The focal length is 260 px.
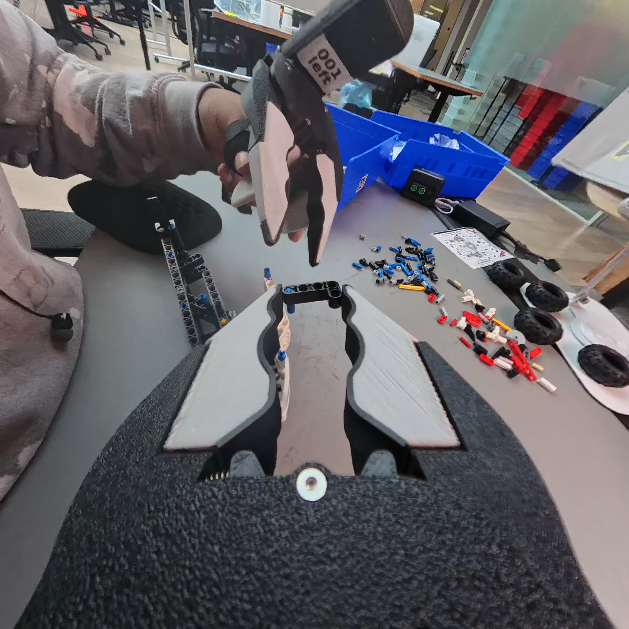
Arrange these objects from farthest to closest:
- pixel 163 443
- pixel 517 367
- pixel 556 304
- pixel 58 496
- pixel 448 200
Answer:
1. pixel 448 200
2. pixel 556 304
3. pixel 517 367
4. pixel 58 496
5. pixel 163 443

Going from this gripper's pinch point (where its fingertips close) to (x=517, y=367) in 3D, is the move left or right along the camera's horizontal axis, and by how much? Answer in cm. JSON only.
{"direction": "right", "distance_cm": 24.1}

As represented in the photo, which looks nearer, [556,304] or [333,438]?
[333,438]

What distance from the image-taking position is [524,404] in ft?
0.93

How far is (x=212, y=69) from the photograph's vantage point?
1.88m

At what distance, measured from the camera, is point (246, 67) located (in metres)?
2.73

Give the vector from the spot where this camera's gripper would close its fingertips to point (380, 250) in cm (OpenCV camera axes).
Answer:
(10.7, -9.0, 27.8)

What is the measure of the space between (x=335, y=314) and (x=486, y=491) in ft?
0.86

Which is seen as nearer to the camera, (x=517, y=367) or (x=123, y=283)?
(x=123, y=283)

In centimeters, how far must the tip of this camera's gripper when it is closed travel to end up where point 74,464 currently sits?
19.6

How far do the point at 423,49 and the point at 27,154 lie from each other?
15.918 ft

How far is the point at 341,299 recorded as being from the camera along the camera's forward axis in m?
0.13

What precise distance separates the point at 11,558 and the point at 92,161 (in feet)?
1.14

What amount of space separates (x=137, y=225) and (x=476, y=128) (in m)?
6.35

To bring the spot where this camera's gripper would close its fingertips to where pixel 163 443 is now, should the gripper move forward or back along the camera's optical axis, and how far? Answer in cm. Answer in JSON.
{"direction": "back", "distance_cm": 9.0}

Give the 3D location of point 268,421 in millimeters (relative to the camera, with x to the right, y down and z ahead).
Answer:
(-12, 29, 71)

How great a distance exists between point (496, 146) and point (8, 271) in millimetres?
5986

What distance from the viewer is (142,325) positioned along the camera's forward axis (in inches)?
9.86

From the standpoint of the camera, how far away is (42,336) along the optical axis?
0.19 meters

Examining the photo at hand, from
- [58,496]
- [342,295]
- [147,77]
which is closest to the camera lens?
[342,295]

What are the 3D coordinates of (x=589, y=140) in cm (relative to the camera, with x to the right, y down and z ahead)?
(36.7, -23.2, 35.3)

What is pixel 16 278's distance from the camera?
17.9 centimetres

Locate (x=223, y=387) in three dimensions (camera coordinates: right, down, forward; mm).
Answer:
(-26, 21, 77)

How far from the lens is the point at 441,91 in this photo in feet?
8.90

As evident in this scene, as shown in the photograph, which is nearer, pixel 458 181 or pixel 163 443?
pixel 163 443

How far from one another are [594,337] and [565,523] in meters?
0.29

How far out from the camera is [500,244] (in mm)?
544
